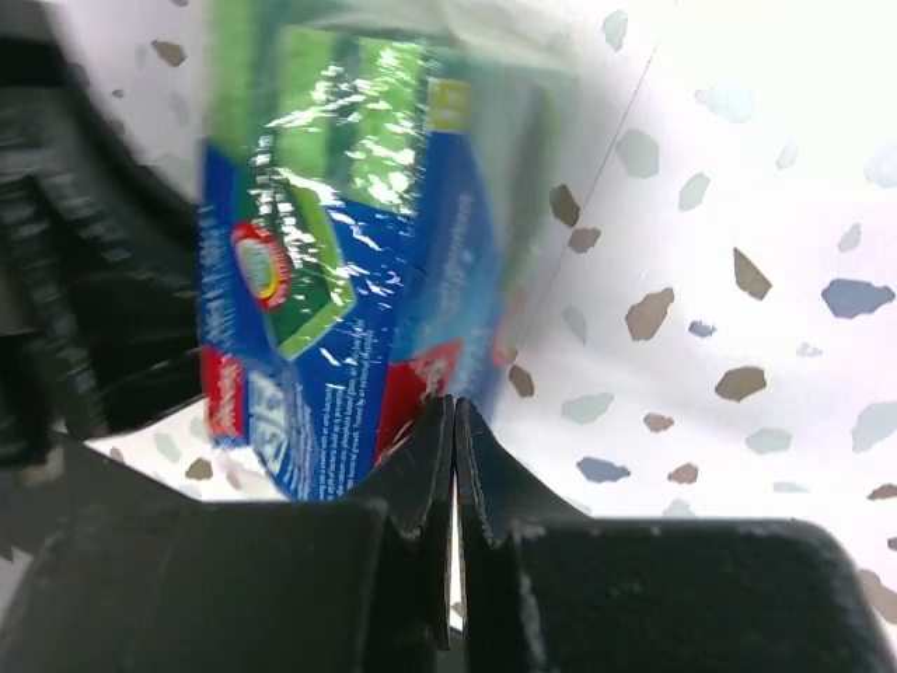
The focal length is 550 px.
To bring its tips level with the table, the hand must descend 5.9 cm.
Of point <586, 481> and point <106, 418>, point <586, 481> is lower.
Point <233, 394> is 7.3 cm above the table.
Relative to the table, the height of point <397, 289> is 7.6 cm.
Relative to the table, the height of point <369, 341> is 7.8 cm.
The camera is 18.2 cm above the table.
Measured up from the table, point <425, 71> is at 6.9 cm.
